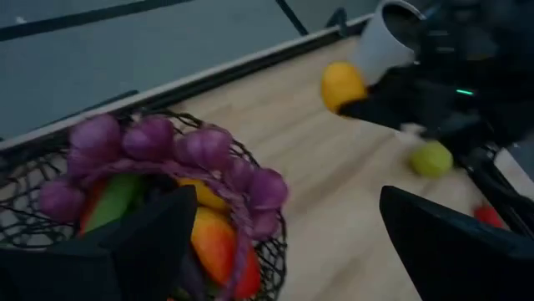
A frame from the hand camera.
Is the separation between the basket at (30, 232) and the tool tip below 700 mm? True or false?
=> true
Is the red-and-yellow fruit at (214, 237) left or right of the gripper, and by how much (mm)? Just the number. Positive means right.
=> -73
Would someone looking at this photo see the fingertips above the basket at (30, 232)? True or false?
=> true
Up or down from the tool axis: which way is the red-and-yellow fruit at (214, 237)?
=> down
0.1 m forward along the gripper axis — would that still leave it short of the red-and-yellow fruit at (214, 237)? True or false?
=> true
